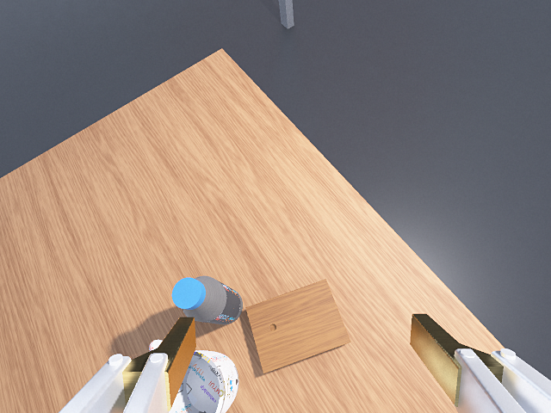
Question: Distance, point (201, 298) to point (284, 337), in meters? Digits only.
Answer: 0.144

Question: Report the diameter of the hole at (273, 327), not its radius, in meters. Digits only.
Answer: 0.009

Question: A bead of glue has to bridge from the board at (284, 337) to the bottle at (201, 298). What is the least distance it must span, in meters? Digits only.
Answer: 0.007

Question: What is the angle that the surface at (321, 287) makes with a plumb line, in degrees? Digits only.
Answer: 90

